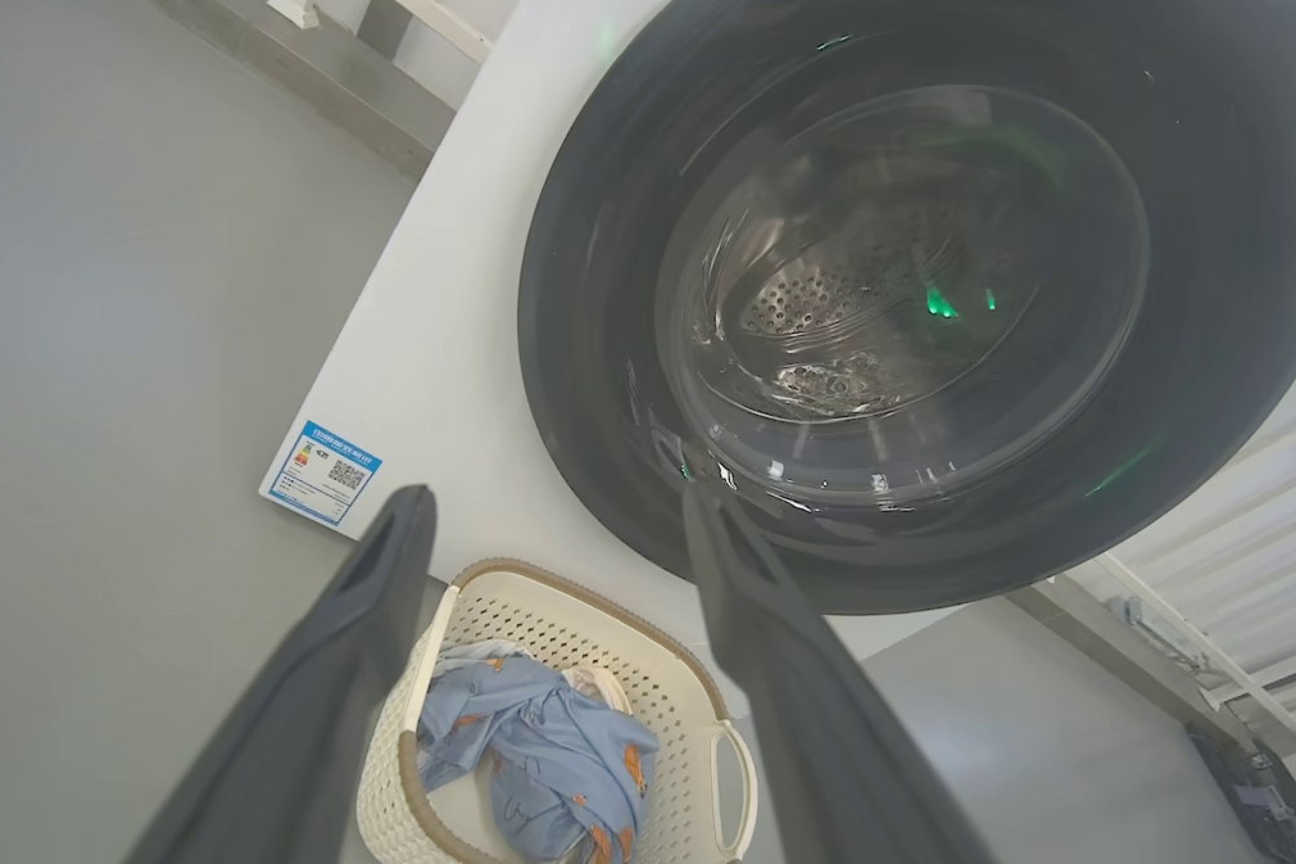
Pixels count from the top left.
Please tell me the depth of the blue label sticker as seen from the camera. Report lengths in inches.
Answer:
20.1 in
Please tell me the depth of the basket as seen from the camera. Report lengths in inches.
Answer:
20.9 in
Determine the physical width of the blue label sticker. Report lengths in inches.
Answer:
2.5 in
